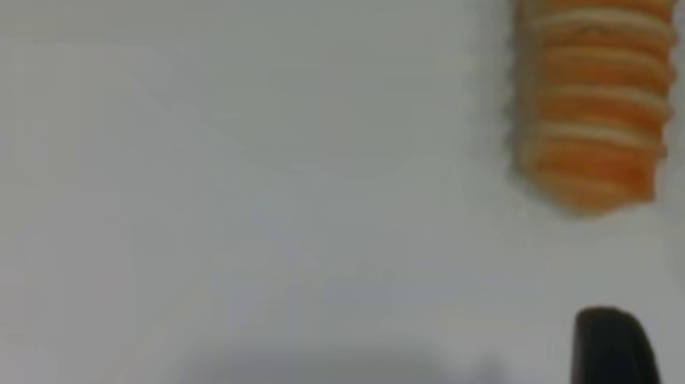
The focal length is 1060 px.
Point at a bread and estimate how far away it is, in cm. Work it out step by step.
Position in the image: (598, 30)
Edge pixels: (513, 30), (675, 39)
Size in the image = √((675 - 513)² + (39 - 30)²) = 162 px
Real size ≈ 6.5 cm
Distance = focal length · real size / size in the image = 1060 · 6.5 / 162 = 42.5 cm
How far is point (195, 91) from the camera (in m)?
0.437
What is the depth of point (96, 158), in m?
0.426
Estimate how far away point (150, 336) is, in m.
0.410
